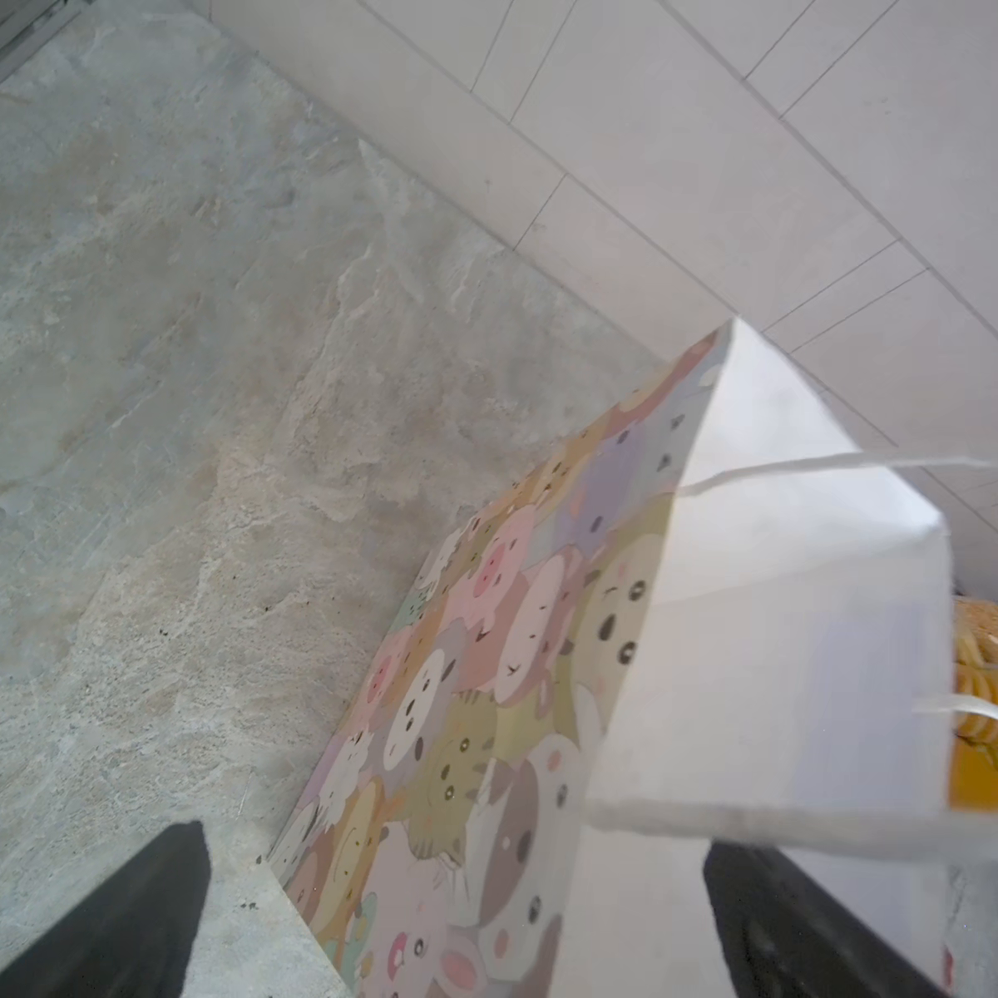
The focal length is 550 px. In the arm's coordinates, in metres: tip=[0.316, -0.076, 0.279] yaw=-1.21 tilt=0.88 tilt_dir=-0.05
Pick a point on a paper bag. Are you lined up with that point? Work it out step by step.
Paper bag: at (632, 642)
Going straight down, the gripper lands at: (251, 766)
Gap right in the image ≈ 0.048 m
Gap up in the image ≈ 0.035 m
Image right, in the arm's axes = (cos(yaw), sin(yaw)) = (cos(-1.21), sin(-1.21)) = (0.353, -0.936)
Image up, in the arm's axes = (-sin(yaw), cos(yaw)) = (0.936, 0.353)
Move = gap right * image right + gap up * image up = 0.048 * (0.353, -0.936) + 0.035 * (0.936, 0.353) = (0.050, -0.033) m
Target = tip + move = (0.316, -0.076) + (0.050, -0.033) = (0.366, -0.109) m
Distance to move = sqrt(0.050^2 + (-0.033)^2) = 0.060 m
Lined up (within 0.02 m)? 0.060 >= 0.02, so no
